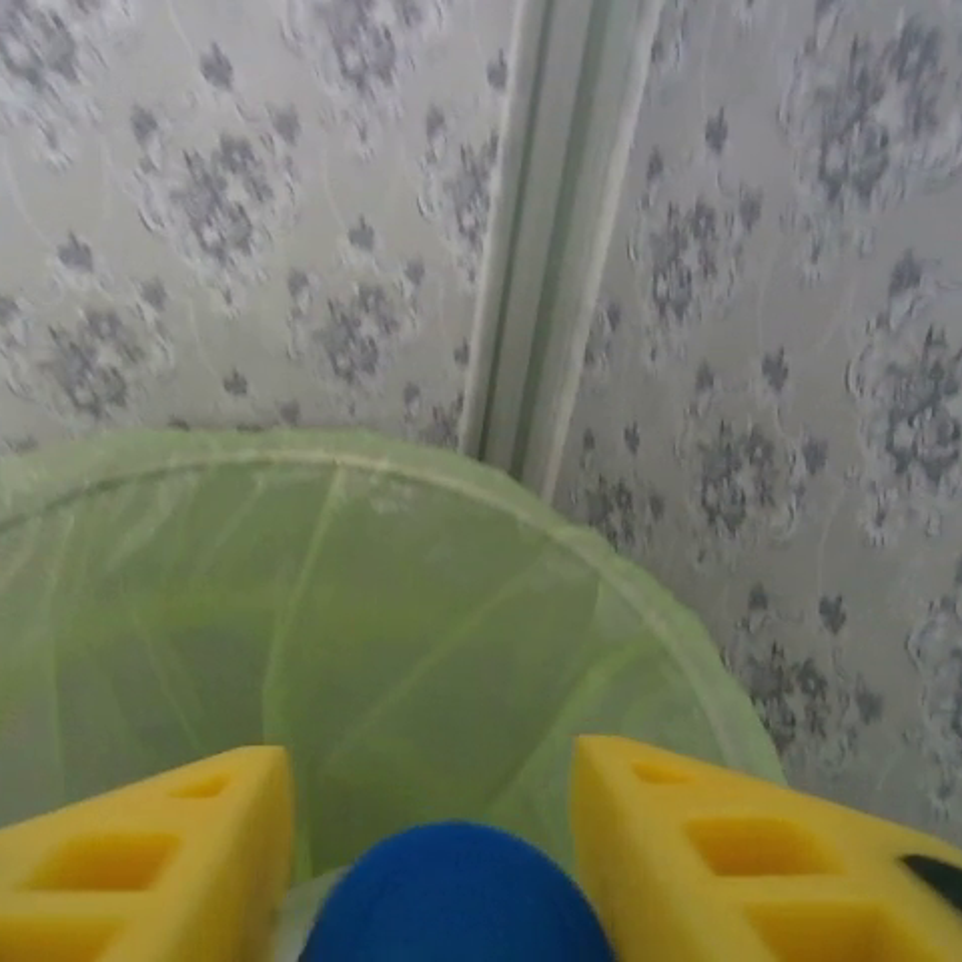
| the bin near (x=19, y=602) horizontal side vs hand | Left |
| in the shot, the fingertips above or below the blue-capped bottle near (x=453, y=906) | Above |
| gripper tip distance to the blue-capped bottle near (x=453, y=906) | 1.8 centimeters |
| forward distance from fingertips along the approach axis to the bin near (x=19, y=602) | 15.7 centimeters |
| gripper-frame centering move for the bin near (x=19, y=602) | Left: 14.0 centimeters and down: 8.0 centimeters |
